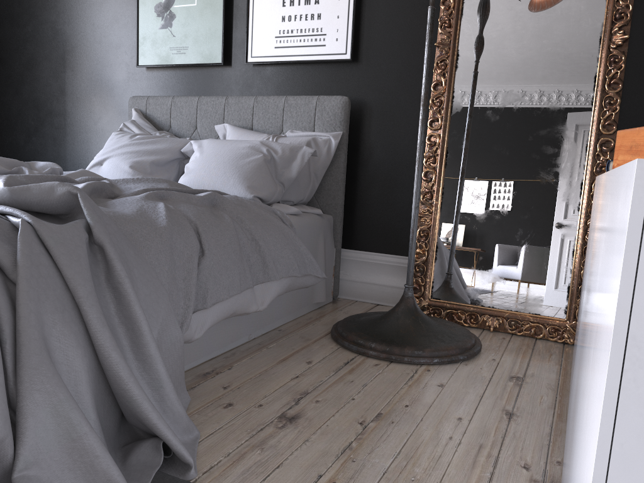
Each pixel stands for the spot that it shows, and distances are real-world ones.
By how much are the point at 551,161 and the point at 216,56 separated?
2.34 metres

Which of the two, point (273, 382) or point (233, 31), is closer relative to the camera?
point (273, 382)

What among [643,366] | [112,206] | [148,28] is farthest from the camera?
[148,28]

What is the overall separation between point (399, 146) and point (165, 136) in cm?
161

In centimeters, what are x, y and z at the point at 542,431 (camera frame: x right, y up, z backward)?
(76, -62, -193)

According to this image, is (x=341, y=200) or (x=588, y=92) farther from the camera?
(x=341, y=200)

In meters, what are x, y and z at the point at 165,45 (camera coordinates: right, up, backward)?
(-1.15, 1.51, -4.07)

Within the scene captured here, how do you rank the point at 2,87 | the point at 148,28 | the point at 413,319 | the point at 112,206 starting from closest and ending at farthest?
the point at 112,206
the point at 413,319
the point at 148,28
the point at 2,87

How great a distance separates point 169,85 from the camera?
4.16 metres

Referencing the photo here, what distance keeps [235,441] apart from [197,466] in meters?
0.17

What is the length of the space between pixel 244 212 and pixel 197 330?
728 mm

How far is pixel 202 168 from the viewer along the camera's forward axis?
3165mm

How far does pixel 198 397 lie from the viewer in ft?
6.73

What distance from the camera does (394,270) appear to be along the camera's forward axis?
3.55m

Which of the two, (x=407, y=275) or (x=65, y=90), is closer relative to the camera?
(x=407, y=275)

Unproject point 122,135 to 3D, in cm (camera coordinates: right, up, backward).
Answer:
(-131, 77, -366)

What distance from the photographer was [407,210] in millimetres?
3488

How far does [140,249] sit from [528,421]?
149 centimetres

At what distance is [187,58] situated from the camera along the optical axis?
400 cm

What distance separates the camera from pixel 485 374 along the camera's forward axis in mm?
2448

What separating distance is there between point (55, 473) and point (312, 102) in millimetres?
2718

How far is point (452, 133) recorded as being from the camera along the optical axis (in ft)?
10.5

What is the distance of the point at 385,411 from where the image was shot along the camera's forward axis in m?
2.02
